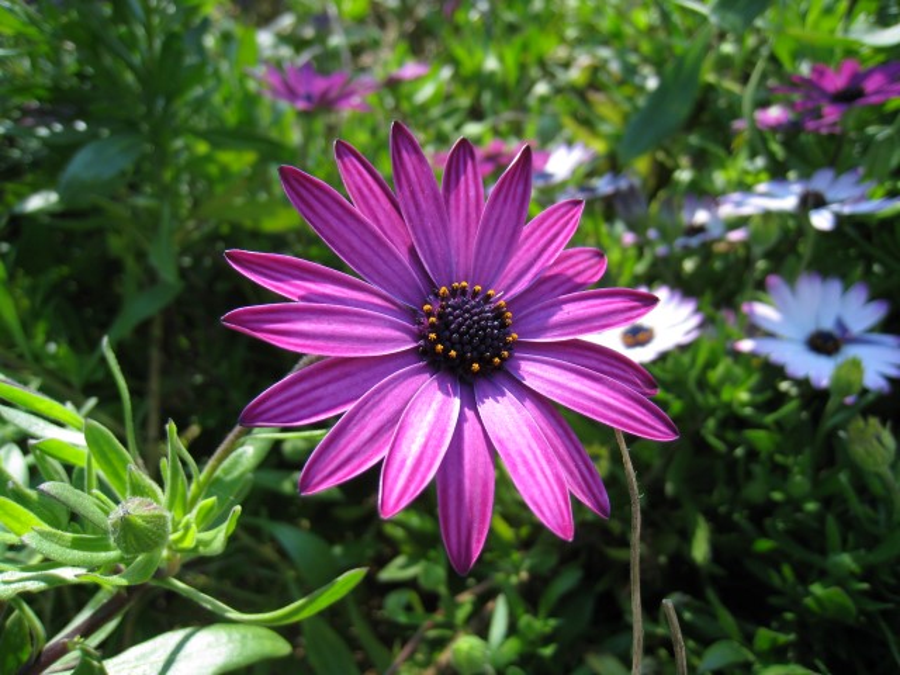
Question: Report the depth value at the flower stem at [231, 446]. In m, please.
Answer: ~0.174 meters.

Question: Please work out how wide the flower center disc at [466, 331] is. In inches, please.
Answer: ~0.5 inches.

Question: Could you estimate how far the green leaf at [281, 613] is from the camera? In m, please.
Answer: ~0.172 meters.

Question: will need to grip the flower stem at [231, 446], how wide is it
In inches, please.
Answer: ~0.1 inches.

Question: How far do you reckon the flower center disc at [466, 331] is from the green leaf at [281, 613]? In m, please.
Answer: ~0.047 meters.

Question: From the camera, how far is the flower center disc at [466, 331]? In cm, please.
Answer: ~18.0 centimeters.

